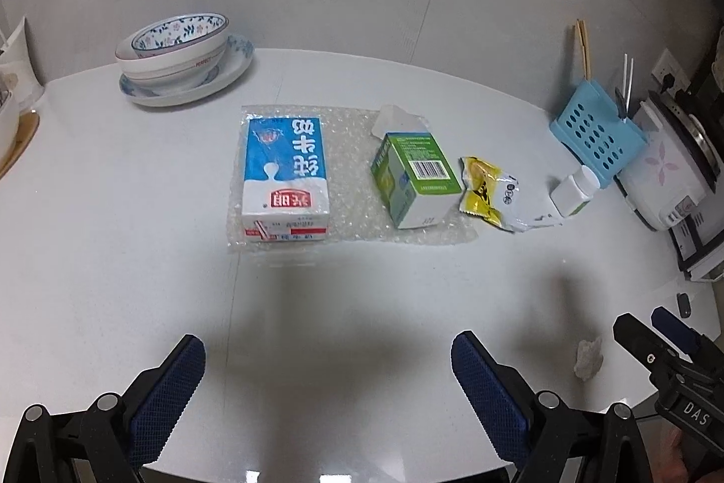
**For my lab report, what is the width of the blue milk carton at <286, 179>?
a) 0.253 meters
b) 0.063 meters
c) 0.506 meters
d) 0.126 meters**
b) 0.063 meters

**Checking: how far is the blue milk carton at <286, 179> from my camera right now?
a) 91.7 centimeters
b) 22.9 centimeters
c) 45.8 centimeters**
b) 22.9 centimeters

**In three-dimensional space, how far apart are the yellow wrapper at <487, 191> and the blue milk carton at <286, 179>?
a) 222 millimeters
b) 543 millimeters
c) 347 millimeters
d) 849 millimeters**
a) 222 millimeters

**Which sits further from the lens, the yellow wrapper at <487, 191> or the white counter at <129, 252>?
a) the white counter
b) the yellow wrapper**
b) the yellow wrapper

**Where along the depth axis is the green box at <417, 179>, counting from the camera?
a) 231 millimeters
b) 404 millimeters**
a) 231 millimeters

